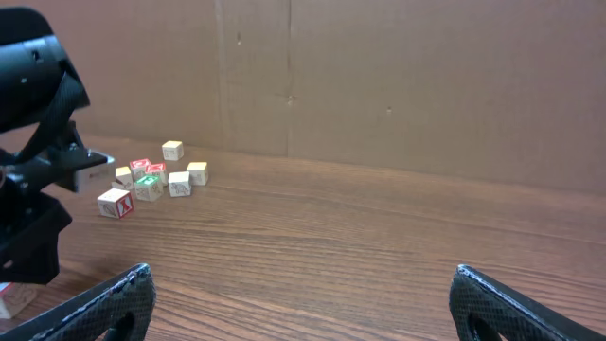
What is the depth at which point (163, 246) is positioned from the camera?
15.14 inches

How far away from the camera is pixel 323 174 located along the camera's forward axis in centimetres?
58.1

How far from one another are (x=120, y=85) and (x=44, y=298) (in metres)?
0.52

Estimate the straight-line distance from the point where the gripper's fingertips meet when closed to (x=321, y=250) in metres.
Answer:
0.30

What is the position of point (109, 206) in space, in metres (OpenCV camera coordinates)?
(-0.268, 0.053, 0.429)

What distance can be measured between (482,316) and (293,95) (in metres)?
0.55

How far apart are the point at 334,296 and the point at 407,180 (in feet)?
1.03

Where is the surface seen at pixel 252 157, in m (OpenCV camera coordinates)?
(-0.100, -0.024, 0.643)

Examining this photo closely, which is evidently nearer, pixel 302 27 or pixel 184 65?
pixel 302 27

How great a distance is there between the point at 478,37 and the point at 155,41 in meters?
0.60

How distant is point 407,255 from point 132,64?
2.170 feet

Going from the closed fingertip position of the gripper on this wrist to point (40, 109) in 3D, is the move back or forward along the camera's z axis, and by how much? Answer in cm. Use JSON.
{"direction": "forward", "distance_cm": 10.0}

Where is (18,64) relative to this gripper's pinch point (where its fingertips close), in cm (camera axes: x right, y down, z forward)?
(-16.6, -9.6, 8.5)

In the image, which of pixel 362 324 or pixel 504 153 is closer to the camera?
pixel 362 324

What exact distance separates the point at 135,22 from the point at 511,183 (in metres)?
0.80

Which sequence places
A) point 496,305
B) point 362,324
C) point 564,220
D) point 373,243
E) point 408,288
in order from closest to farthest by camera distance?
point 496,305 < point 362,324 < point 408,288 < point 373,243 < point 564,220

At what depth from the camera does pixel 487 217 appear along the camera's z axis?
46.2 cm

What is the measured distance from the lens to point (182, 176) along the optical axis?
0.49m

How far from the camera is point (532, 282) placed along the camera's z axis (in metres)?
0.34

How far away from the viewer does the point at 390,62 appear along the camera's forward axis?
535mm

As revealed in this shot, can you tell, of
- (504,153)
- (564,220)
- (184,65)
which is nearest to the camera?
(564,220)

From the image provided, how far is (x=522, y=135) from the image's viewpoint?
53.2 centimetres

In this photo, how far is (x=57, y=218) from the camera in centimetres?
23.7

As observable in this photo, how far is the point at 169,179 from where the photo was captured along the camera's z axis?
0.48m

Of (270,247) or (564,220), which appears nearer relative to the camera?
(270,247)

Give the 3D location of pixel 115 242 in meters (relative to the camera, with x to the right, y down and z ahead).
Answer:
(-0.236, 0.094, 0.388)

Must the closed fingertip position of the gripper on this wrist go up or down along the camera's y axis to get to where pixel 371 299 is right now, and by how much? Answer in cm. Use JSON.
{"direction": "down", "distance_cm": 10.1}
